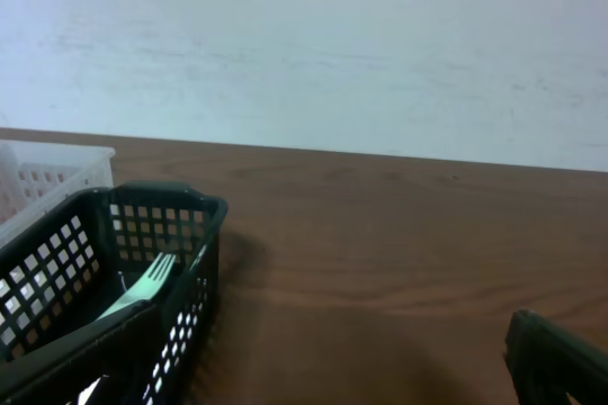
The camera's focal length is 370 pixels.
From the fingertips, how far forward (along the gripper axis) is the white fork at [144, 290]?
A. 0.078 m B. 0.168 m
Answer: B
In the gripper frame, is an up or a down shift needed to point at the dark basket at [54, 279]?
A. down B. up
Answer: A
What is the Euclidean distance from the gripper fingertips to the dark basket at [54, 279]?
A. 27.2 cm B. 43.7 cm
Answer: A
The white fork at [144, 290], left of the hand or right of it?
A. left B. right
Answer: A
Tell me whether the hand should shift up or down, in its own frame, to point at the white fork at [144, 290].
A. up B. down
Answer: B
